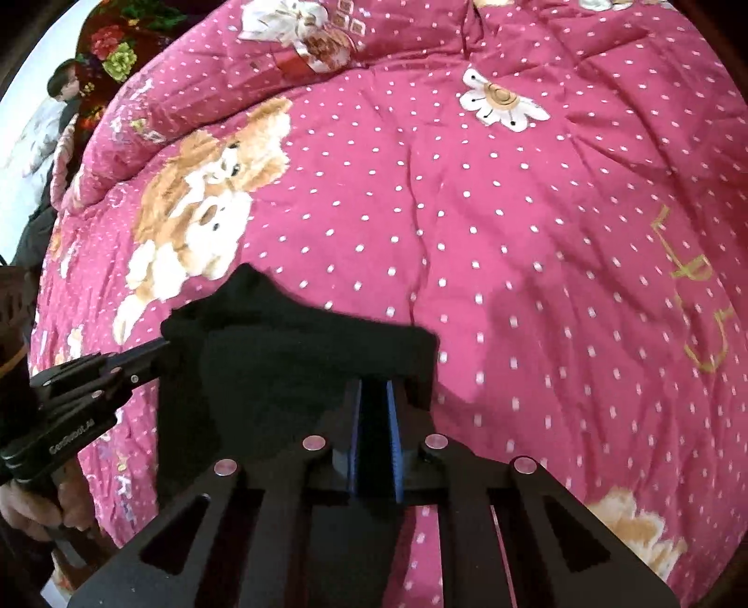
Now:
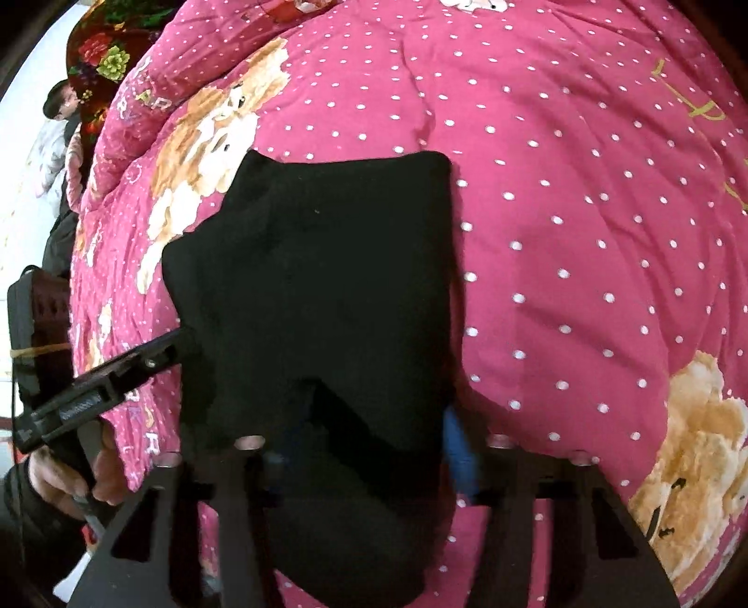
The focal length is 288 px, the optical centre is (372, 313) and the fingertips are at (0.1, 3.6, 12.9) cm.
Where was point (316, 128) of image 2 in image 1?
[311, 253]
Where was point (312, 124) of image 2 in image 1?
[308, 247]
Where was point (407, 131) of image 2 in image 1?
[401, 291]
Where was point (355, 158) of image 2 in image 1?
[348, 311]
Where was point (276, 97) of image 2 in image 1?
[272, 187]
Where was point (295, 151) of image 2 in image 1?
[288, 270]
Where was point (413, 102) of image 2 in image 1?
[411, 247]
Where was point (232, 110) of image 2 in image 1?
[224, 175]
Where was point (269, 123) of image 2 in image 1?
[263, 221]
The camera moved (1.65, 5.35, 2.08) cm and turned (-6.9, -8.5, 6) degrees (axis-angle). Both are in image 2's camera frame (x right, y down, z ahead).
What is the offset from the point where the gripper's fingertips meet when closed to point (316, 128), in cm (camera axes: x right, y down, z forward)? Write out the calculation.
In image 1: (311, 253)
Lens distortion: too large to triangulate
Estimated depth ≈ 13.6 cm
Right of the camera ≈ -3.2 cm
Down from the camera ≈ -10.4 cm
From the fingertips = (right, down, depth) - fingertips = (-3.2, -10.4, 13.6) - (0.1, 3.6, 12.9) = (-3.3, -14.0, 0.7) cm
Between the fingers? no
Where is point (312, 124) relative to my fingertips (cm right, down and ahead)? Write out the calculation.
In image 1: (308, 247)
Lens distortion: too large to triangulate
Estimated depth ≈ 13.8 cm
Right of the camera ≈ -3.5 cm
Down from the camera ≈ -10.9 cm
From the fingertips = (right, down, depth) - fingertips = (-3.5, -10.9, 13.8) - (0.1, 3.6, 12.9) = (-3.6, -14.5, 0.9) cm
Between the fingers? no
